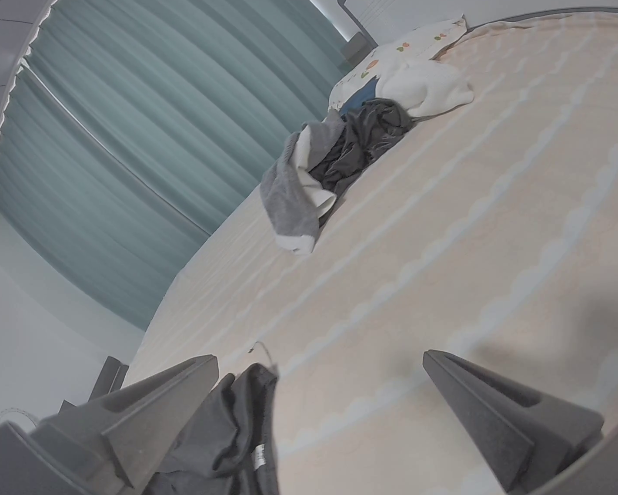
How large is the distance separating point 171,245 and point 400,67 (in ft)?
6.47

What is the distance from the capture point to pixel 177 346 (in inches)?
20.71

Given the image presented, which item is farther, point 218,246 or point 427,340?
point 218,246

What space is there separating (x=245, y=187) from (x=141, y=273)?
1323mm

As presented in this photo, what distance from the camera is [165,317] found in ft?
2.94

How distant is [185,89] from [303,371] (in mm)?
1705

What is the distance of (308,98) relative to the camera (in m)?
1.33

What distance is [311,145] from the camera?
14.07 inches

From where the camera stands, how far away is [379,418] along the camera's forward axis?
126mm

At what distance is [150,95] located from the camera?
1.15 meters

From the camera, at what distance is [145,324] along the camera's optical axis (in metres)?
2.17

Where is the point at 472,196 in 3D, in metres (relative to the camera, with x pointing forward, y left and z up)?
(0.178, -0.152, 0.047)

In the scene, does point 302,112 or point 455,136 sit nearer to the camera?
point 455,136

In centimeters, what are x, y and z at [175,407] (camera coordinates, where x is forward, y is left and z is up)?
(5.9, 4.5, -5.3)

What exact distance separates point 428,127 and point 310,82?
1.32 metres

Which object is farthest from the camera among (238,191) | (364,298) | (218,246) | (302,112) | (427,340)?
(238,191)

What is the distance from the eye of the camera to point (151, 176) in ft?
4.70

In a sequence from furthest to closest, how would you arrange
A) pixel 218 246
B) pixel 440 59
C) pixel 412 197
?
pixel 218 246, pixel 440 59, pixel 412 197

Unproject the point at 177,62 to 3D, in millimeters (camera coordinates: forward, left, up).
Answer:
(1074, 858, 1186)

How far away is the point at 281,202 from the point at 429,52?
25.43 inches

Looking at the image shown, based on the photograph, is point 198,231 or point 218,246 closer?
point 218,246

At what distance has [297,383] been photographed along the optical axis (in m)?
0.20

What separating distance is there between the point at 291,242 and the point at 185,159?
4.857 ft
